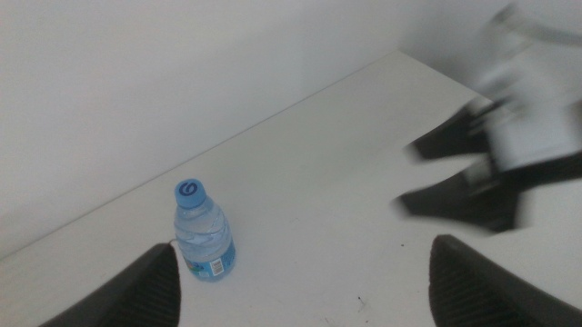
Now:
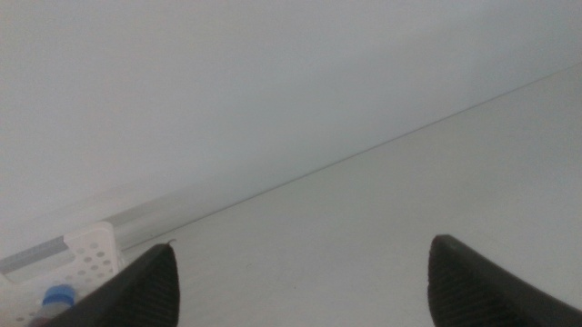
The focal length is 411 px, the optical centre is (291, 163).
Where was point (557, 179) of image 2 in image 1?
[374, 155]
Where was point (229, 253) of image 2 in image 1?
[83, 267]
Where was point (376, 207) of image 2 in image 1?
[228, 199]
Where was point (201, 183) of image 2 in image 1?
[42, 200]
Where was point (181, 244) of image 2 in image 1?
[28, 267]
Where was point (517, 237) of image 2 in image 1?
[345, 208]
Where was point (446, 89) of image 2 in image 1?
[282, 84]
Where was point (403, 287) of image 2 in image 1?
[254, 268]
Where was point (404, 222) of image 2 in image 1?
[253, 210]
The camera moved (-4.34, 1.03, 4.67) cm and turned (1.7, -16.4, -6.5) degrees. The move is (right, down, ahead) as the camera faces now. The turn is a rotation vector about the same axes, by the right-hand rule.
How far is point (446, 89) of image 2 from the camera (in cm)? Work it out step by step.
In image 1: (282, 84)
Lens distortion: small
Without the rotation = (282, 84) rotated by (-1.7, 16.4, 6.5) degrees = (411, 100)
Shift in x = 411 - 446 = -35 px
Pixels from centre = 411 - 291 = 120 px
Depth = (focal length * move right - pixels from centre * move ahead) / shift = (411 * (-4.34) - 120 * 4.67) / (-35) = (-1783.74 - 560.4) / (-35) = -2344.14 / (-35) = 67.0 cm
